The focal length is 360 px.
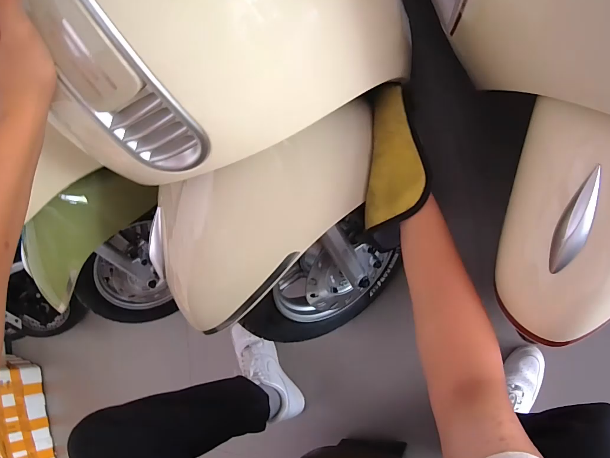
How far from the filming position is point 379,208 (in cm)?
41.6

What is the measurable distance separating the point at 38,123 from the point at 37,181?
1.273 ft

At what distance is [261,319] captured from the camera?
0.56 metres

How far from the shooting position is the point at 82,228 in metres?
0.62

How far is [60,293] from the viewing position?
0.68 metres

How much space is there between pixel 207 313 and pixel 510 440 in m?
0.40

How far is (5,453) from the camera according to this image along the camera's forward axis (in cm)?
100.9

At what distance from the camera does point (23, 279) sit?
0.88 metres

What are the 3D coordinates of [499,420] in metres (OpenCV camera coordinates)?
(0.177, 0.168, 0.257)

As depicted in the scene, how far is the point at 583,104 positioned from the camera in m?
0.27

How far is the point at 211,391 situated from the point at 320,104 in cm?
62.1

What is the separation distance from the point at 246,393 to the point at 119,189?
0.49 meters

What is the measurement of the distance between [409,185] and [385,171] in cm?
3.3

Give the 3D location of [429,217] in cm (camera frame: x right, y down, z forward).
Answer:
(13.6, -1.3, 38.2)

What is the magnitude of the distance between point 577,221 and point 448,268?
0.504 feet

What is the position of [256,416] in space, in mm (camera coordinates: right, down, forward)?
(-99, 395, 688)

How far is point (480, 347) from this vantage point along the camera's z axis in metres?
0.32

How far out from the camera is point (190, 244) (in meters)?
0.43
